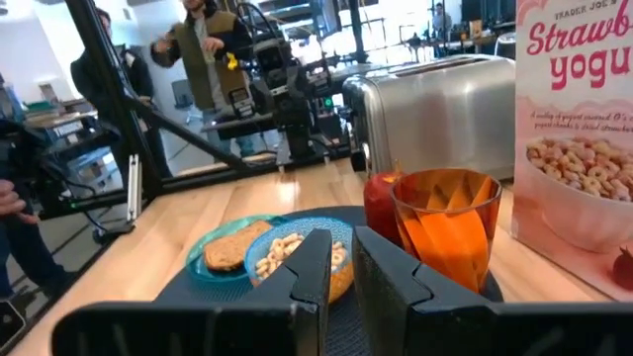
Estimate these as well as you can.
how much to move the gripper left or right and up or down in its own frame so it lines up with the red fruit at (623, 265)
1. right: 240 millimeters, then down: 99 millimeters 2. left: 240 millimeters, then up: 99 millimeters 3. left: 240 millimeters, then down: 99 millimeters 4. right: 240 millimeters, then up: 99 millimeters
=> 1.
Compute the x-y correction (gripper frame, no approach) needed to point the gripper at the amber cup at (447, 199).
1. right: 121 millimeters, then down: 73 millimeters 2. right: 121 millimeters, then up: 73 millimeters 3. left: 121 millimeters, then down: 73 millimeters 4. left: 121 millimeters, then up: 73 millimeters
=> 1.
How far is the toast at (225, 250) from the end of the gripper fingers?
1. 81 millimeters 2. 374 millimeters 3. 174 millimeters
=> 2.
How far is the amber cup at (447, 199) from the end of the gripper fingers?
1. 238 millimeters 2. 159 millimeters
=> 1.
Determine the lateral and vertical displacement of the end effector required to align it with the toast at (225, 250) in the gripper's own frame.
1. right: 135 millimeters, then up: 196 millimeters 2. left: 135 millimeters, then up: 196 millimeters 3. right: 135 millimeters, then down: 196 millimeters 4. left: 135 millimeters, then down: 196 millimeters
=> 4.
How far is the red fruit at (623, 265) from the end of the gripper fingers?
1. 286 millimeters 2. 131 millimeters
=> 1.
